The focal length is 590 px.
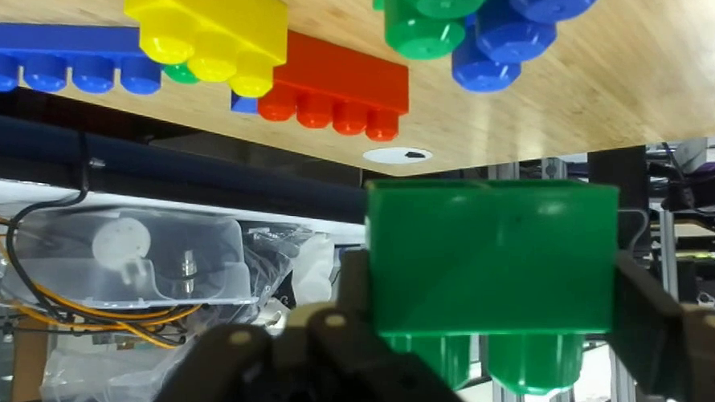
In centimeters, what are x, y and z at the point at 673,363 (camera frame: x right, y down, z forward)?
(6.9, 3.6, 12.6)

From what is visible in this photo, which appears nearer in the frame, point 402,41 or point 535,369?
point 535,369

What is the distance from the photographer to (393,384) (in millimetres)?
93

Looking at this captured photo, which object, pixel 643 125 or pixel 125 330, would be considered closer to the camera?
pixel 643 125

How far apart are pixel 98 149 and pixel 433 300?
684 mm

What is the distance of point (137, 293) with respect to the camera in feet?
2.657

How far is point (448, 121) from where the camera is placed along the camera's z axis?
65.1cm

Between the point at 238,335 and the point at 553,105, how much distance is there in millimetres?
532

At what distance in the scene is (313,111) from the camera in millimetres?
426

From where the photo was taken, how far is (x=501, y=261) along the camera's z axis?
0.144 meters

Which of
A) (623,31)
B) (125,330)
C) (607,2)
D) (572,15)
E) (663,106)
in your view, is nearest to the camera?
(572,15)

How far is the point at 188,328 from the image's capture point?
3.073ft

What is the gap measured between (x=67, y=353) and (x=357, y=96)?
2.471 ft

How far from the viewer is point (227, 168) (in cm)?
90.2

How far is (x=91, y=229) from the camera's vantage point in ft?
2.807

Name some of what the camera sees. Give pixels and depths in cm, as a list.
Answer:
- green brick (493, 261): 14.4 cm

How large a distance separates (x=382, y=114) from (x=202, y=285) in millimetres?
528

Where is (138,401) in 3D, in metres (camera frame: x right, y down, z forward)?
(-0.340, 0.313, 0.927)
